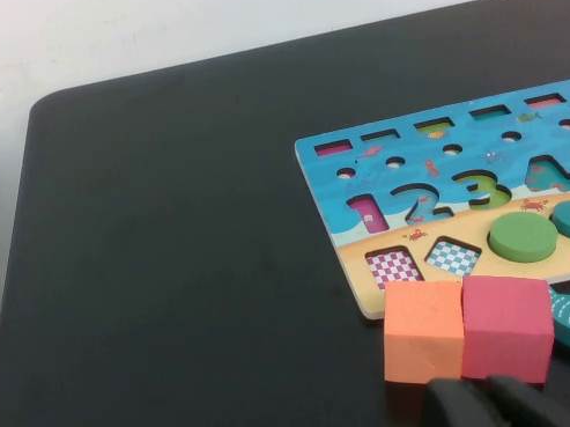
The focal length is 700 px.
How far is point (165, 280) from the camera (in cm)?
41.2
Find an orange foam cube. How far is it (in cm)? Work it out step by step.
Pixel: (423, 324)
Edges: (423, 281), (423, 382)
Apparent span = 382 - 281 = 101 px
Actual span ≈ 4.6 cm
Depth = focal length × actual span / apparent span = 700 × 4.6 / 101 = 31.9 cm
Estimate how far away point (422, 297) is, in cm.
31.7
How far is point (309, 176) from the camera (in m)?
0.461
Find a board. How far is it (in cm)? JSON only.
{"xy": [409, 190], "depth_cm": 42.7}
